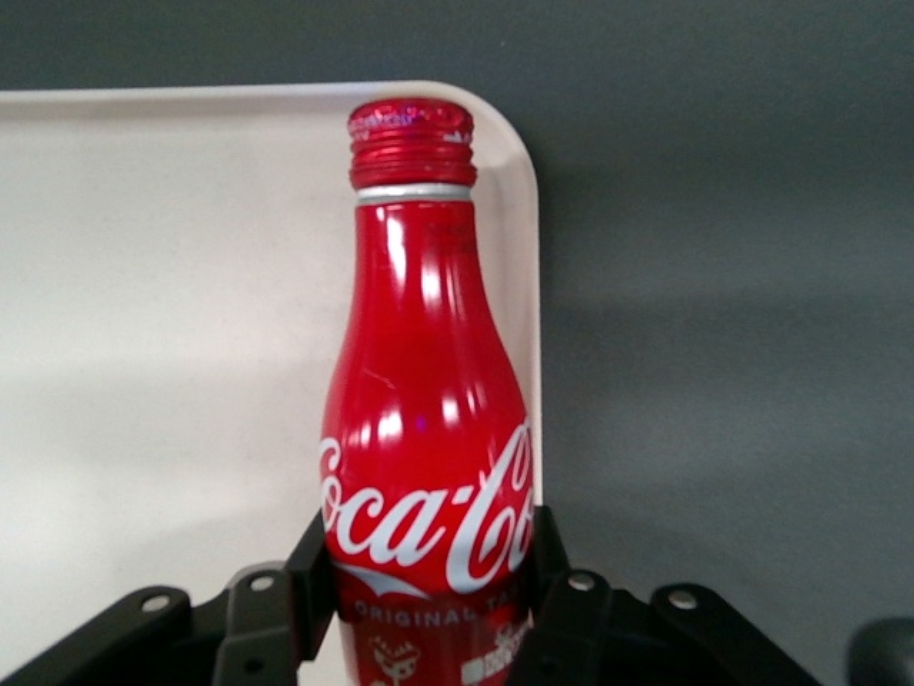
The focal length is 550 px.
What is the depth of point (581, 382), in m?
0.18
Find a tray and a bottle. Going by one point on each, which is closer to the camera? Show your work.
Tray: at (176, 220), depth ~ 18.1 cm
Bottle: at (426, 458), depth ~ 10.8 cm
Compare the depths: 10.8 < 18.1
Closer: bottle
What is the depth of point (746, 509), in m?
0.19
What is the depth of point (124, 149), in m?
0.18
